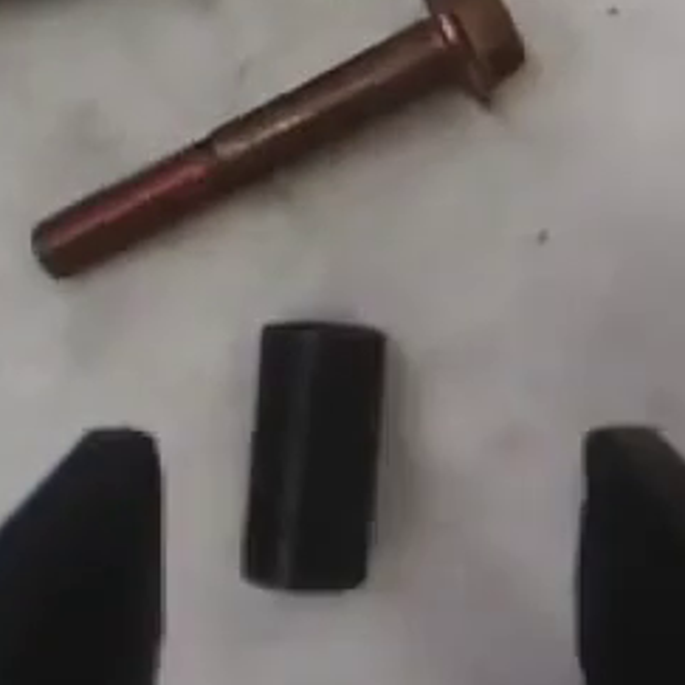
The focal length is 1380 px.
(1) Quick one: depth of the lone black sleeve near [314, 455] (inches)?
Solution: 7.4 inches
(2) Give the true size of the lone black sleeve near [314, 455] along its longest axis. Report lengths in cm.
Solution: 3.6 centimetres
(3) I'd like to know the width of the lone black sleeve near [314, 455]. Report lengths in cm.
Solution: 1.8 centimetres
